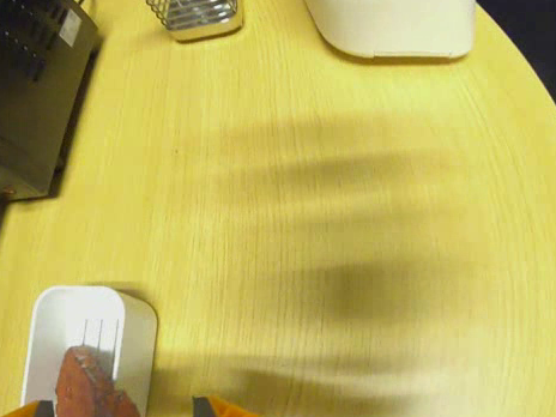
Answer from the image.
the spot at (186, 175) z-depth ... 295 mm.
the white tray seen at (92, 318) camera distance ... 234 mm.
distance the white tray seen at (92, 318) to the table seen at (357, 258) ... 182 mm.
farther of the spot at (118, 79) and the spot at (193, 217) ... The spot at (118, 79).
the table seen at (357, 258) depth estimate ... 243 mm.
